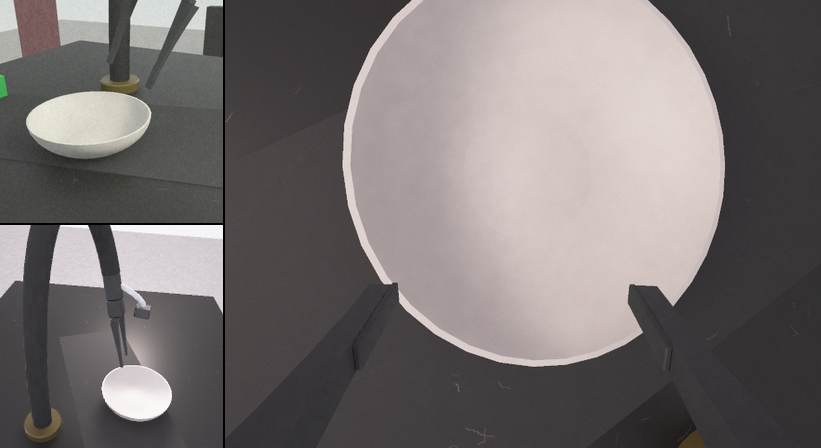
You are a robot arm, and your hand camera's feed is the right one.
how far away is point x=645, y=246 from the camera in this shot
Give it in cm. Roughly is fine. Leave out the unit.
25

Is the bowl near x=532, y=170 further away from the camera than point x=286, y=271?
Yes

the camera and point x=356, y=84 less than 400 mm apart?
Yes

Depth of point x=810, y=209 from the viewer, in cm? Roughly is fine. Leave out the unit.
31

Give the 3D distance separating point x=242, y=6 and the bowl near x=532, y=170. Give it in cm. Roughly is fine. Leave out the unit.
16

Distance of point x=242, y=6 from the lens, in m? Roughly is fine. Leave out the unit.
0.20

